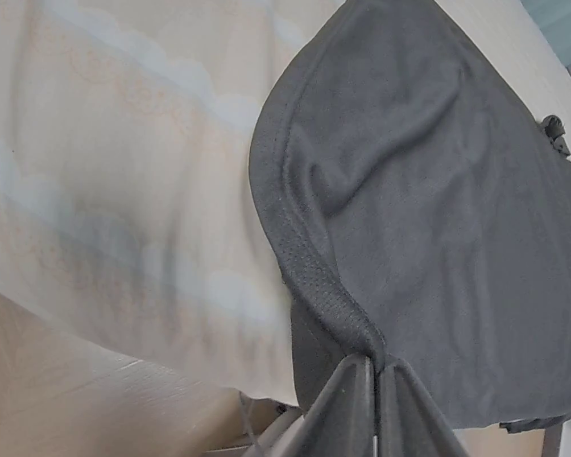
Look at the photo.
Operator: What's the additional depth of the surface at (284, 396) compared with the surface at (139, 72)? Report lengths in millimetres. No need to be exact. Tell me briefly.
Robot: by 22 mm
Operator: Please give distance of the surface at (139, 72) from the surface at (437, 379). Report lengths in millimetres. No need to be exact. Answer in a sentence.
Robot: The distance is about 235 mm.
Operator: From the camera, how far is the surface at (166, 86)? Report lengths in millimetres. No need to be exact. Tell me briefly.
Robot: 129 mm or so.
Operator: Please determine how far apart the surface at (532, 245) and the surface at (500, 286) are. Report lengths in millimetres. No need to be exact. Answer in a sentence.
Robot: The distance is about 95 mm.
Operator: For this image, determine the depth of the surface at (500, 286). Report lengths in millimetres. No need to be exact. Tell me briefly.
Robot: 204 mm.
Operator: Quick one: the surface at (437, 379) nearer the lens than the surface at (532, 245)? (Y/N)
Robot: Y
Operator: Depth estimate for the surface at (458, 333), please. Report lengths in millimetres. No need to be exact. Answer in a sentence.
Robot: It's 173 mm away.
